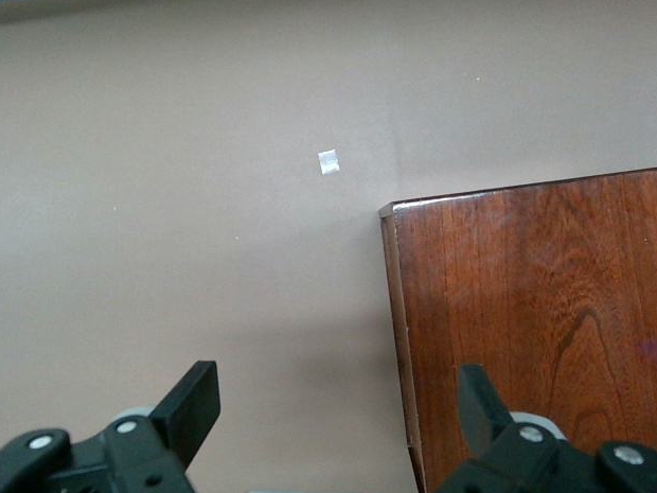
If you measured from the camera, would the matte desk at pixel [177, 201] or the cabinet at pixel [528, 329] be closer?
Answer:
It's the cabinet.
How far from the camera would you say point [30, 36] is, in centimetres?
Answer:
58.1 centimetres, roughly.
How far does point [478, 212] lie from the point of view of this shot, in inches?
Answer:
Around 13.9 inches.
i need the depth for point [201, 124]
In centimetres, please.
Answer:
Depth: 57.2 centimetres.
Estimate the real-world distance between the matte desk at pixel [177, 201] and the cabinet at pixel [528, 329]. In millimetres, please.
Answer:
Estimated: 467 millimetres.
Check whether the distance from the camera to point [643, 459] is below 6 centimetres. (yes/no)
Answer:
No.
